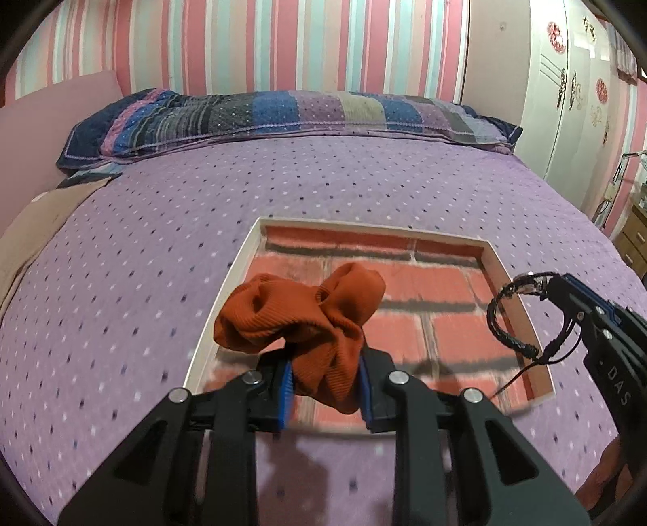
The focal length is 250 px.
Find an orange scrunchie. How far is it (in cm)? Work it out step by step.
Pixel: (324, 318)
Edges: (221, 308), (363, 340)
Size in pixels = √((363 − 221)² + (340 − 308)²) = 146 px
True size ≈ 5.7 cm
Depth = focal length × true size ÷ size in pixels = 250 × 5.7 ÷ 146 = 9.8 cm
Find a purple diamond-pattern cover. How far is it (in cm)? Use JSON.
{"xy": [124, 258], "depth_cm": 30.2}
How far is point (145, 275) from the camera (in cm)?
28.0
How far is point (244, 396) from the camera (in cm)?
6.5
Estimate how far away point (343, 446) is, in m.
0.15
